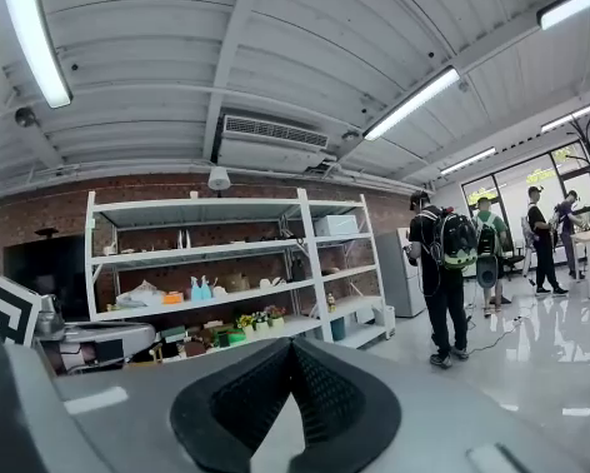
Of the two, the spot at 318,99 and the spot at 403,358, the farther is the spot at 318,99.
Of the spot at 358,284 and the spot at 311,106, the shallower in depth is the spot at 311,106.
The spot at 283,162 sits 2.31 m from the camera.
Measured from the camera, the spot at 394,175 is 3.83 m away.
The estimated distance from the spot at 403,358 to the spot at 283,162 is 2.57 m.
